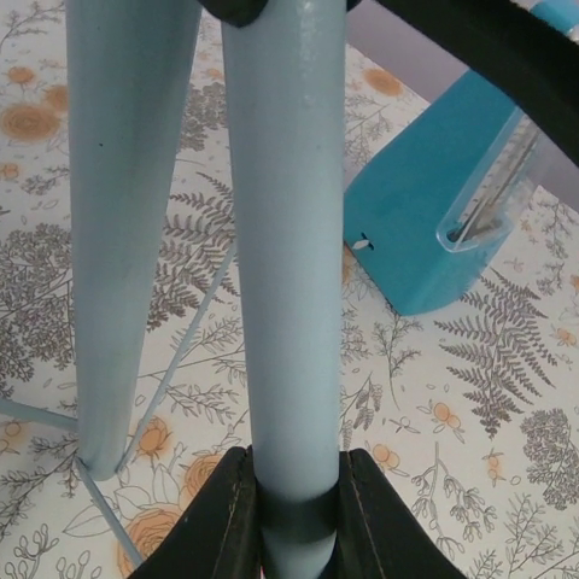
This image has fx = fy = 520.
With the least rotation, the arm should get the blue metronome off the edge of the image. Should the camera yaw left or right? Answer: left
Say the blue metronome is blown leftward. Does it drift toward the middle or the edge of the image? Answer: the middle
